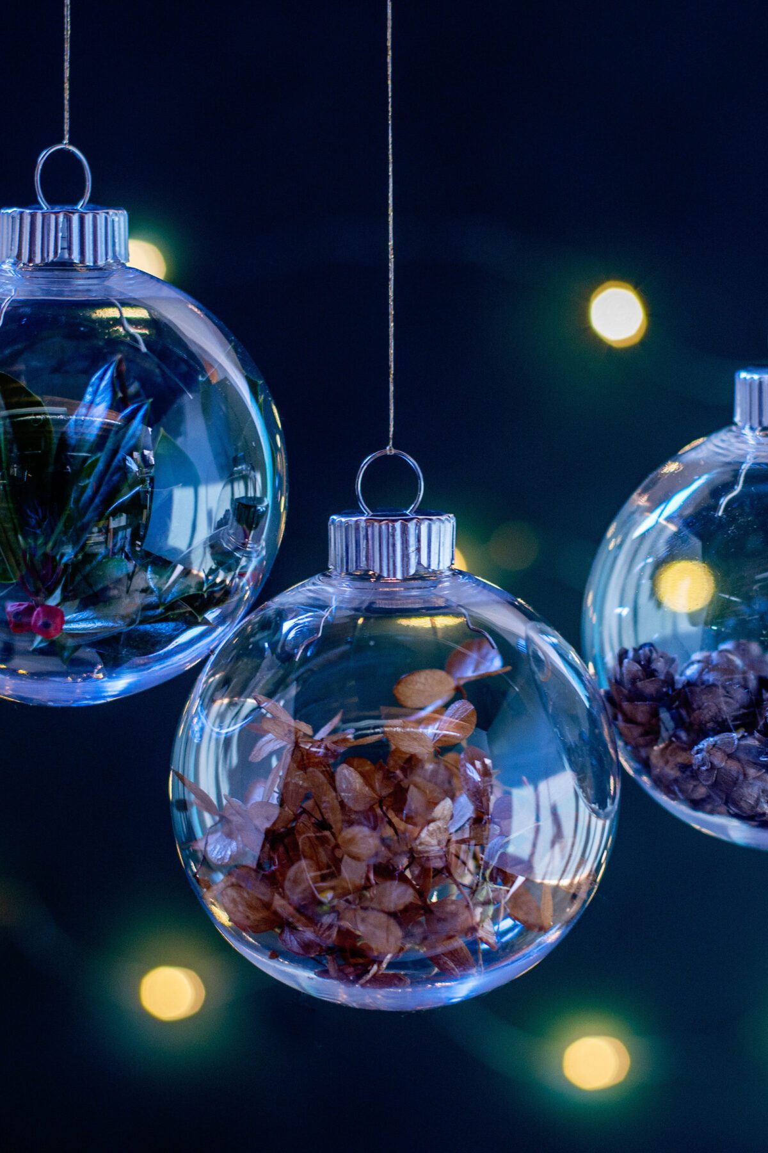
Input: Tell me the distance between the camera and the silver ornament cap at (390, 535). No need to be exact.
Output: Measured from the camera, the silver ornament cap at (390, 535) is 32 cm away.
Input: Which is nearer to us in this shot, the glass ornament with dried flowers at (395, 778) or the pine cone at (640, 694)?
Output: In the comparison between the glass ornament with dried flowers at (395, 778) and the pine cone at (640, 694), the closer to the camera is the glass ornament with dried flowers.
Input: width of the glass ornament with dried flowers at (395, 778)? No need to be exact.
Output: A grasp on the glass ornament with dried flowers at (395, 778) requires a jaw opening of about 8 cm.
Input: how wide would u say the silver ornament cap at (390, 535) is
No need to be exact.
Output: To grasp the silver ornament cap at (390, 535), the gripper must open about 2 cm.
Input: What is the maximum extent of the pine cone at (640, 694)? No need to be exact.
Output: Measured along its longest side, the pine cone at (640, 694) is about 2 cm.
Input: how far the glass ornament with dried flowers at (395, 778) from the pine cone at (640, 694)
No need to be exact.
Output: The glass ornament with dried flowers at (395, 778) and the pine cone at (640, 694) are 8 cm apart.
